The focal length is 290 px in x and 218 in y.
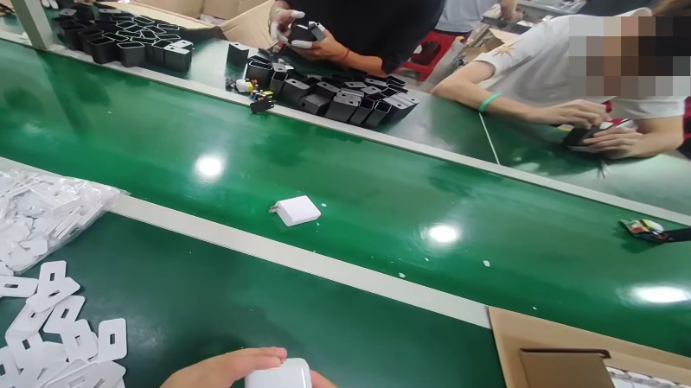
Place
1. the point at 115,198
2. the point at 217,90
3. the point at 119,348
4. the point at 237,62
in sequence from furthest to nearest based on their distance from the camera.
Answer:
the point at 237,62 → the point at 217,90 → the point at 115,198 → the point at 119,348

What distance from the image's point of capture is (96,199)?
11.77 inches

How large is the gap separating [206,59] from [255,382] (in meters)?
0.996

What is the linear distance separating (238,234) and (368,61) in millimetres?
822

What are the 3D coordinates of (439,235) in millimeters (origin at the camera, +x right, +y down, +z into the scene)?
(145, 95, 567)

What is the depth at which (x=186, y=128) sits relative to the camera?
1.951 ft

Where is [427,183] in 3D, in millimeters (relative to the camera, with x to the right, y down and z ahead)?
(153, -26, 686)

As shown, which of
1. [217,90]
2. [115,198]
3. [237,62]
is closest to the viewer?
[115,198]

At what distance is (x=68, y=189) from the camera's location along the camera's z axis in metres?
0.281

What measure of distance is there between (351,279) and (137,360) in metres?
0.286

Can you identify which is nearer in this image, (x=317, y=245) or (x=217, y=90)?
(x=317, y=245)

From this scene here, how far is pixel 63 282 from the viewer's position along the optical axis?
235mm

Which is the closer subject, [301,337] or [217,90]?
[301,337]

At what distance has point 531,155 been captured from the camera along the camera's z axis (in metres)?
1.065

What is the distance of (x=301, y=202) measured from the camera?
0.446m

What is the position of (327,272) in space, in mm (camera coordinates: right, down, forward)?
(-23, 141, 402)

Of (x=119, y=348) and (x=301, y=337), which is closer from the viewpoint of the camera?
(x=119, y=348)

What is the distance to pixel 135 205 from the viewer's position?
334 mm

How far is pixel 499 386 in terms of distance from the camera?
40.6 cm

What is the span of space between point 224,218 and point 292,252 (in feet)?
0.400

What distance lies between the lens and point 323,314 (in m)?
0.361

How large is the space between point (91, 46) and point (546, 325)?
1.051 meters

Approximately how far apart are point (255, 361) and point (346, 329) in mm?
184
